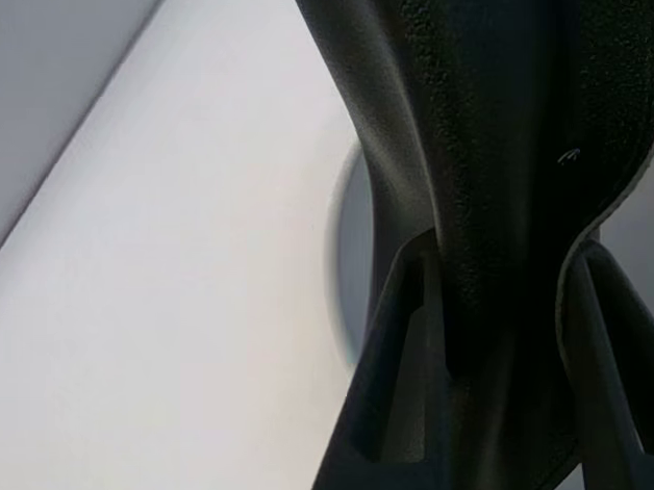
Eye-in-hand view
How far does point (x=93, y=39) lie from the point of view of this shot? I'd say 42.4 cm.
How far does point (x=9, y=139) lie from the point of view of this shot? I'd say 44.1 cm.
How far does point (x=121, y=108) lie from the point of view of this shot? I'd say 44.4 cm.
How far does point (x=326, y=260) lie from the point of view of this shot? I'd say 37.2 cm.
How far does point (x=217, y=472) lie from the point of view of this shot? I'd say 41.5 cm.
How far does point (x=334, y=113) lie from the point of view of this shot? I'd say 36.7 cm.
